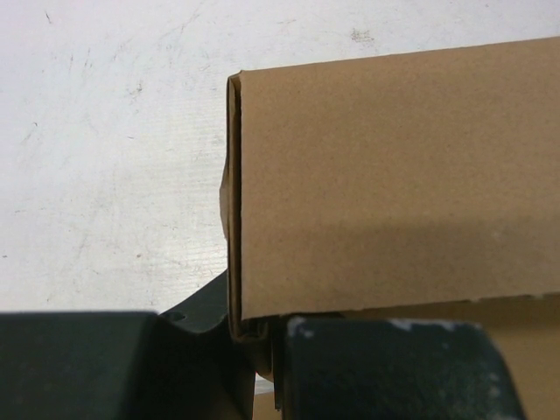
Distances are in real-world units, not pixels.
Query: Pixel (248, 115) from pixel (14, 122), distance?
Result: ~324 millimetres
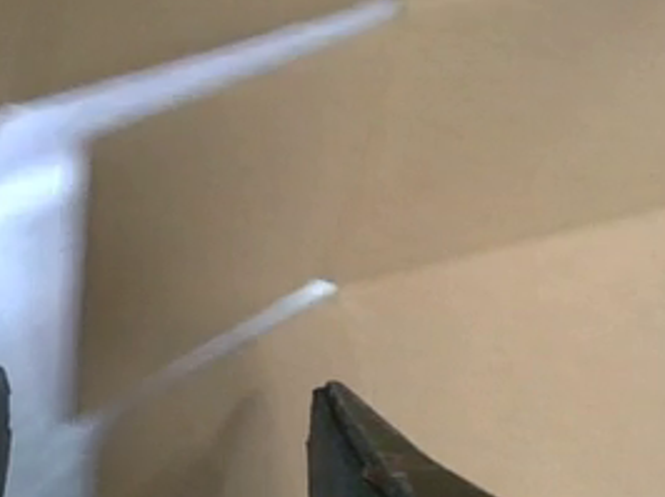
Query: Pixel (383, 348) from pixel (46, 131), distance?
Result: ~80 millimetres
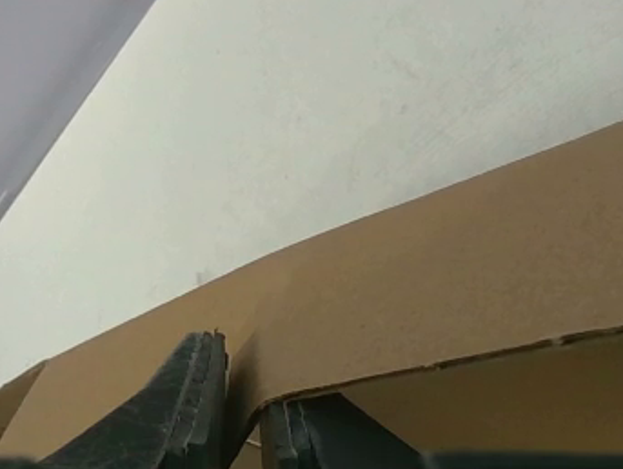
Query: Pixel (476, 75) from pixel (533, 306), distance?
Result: ~306 millimetres
